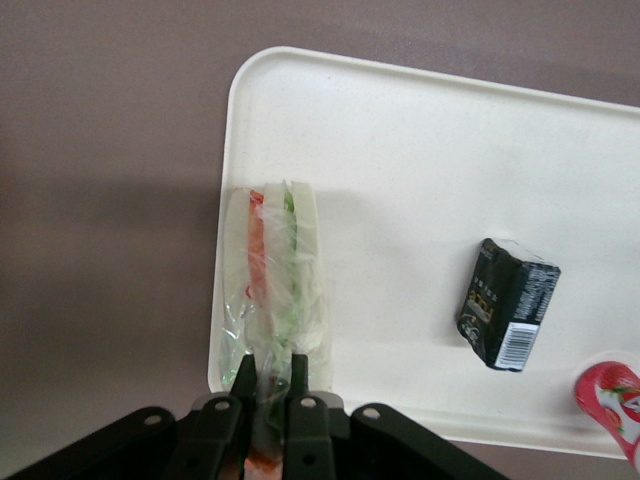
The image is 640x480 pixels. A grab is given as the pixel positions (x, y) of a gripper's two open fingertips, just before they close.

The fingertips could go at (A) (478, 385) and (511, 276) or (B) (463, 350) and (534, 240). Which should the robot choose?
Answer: B

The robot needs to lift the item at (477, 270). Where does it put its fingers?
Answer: [[449, 290], [547, 313]]

